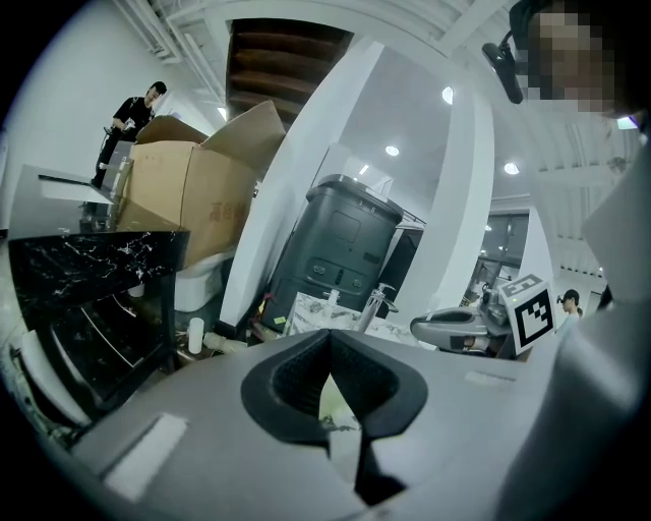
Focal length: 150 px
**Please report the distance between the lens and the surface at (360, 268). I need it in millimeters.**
That's 818 millimeters.

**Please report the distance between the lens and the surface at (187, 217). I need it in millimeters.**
That's 413 millimeters.

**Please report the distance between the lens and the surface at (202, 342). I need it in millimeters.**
That's 573 millimeters.

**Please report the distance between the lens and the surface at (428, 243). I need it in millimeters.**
That's 703 millimeters.

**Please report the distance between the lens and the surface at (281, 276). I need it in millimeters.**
That's 800 millimeters.

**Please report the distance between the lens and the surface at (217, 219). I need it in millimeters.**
That's 572 millimeters.

